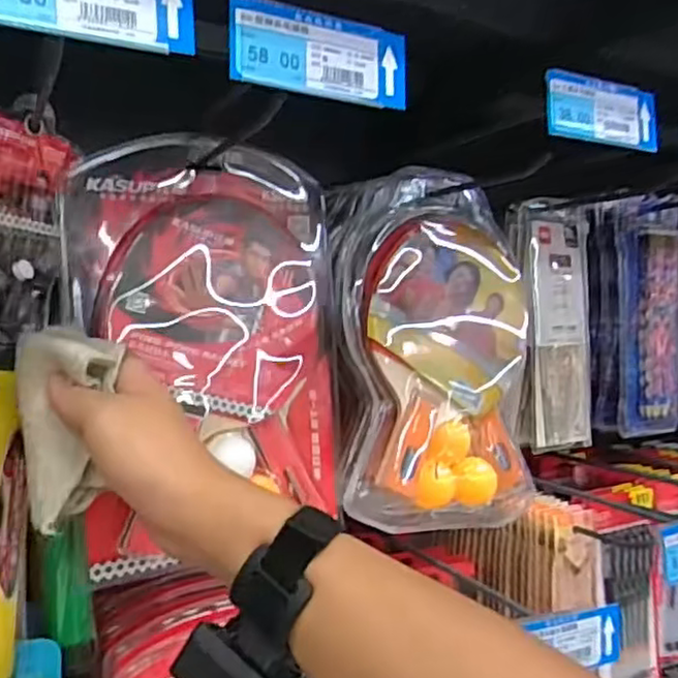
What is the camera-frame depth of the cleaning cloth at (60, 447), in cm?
38.8
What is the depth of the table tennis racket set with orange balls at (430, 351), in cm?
58.9
